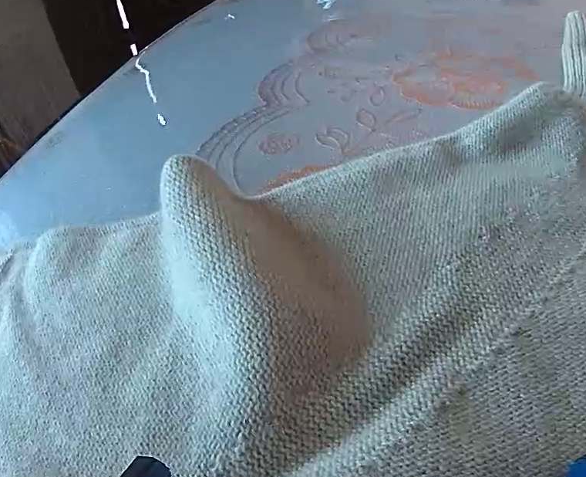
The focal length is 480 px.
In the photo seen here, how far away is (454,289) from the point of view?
5.94 inches

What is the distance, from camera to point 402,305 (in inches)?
5.95

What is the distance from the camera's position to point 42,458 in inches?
5.34

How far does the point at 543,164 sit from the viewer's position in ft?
0.635

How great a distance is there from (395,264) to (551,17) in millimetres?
352

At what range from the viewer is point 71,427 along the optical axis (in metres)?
0.143

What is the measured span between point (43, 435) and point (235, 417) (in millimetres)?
77

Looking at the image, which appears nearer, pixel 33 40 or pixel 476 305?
pixel 476 305

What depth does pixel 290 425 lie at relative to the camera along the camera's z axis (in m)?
0.126

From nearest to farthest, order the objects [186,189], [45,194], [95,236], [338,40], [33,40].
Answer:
[186,189] → [95,236] → [45,194] → [338,40] → [33,40]

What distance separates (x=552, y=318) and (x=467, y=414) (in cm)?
4.5

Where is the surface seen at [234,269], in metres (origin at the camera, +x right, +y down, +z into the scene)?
(-0.020, 0.010, 0.160)

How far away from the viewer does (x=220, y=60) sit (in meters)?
0.383

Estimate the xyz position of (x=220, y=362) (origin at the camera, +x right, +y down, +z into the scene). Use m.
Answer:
(-0.023, 0.037, 0.142)

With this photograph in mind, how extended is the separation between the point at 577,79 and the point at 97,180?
11.83 inches

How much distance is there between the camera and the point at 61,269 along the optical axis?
21.1 cm

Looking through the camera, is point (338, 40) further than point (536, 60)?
Yes

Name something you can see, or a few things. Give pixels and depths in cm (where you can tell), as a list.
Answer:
- cream knit sweater (445, 276): 15.6 cm
- glass-topped table (291, 52)
